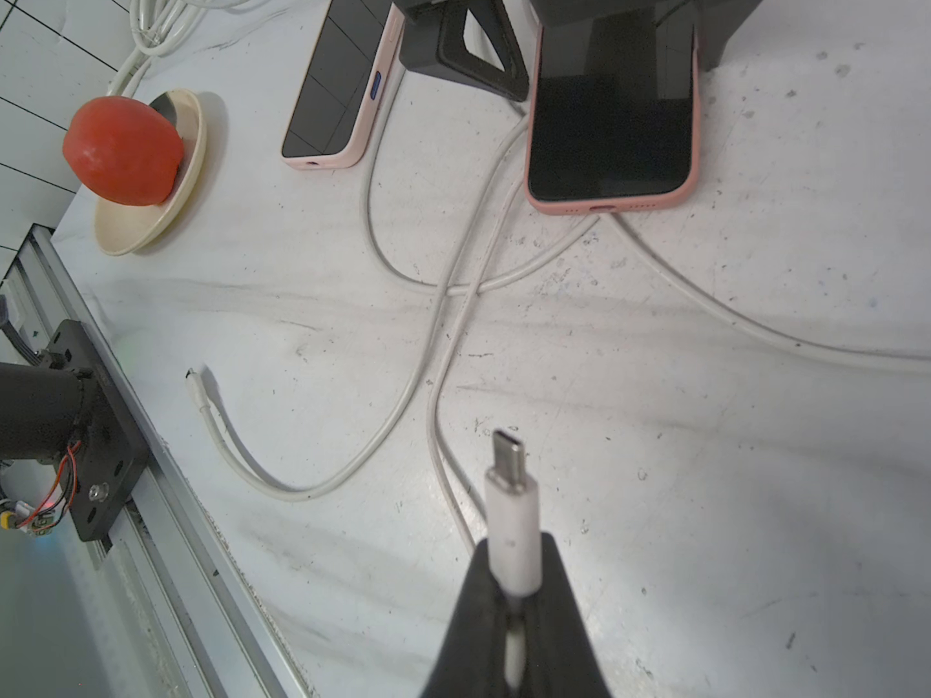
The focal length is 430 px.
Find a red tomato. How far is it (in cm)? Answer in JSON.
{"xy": [120, 144], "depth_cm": 33.5}
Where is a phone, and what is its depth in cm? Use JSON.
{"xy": [361, 31], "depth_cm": 30.6}
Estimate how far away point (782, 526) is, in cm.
14.5
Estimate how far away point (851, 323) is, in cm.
15.1
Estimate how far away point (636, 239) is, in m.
0.192
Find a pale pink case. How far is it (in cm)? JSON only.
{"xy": [331, 161], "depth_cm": 28.6}
